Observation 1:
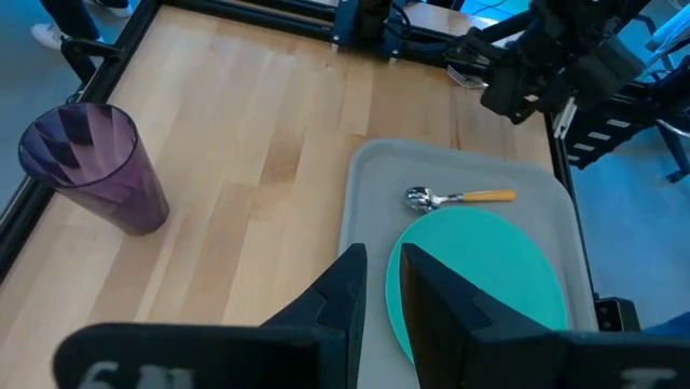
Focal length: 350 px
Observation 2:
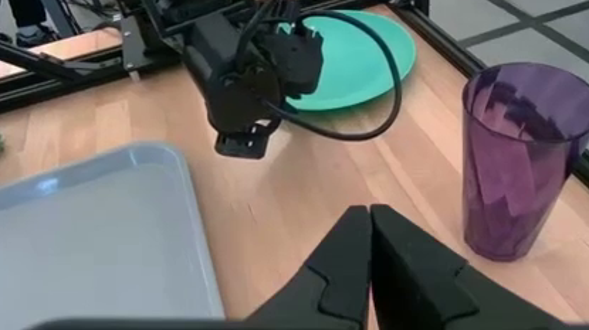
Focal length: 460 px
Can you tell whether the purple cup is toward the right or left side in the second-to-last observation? left
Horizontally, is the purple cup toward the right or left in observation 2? right
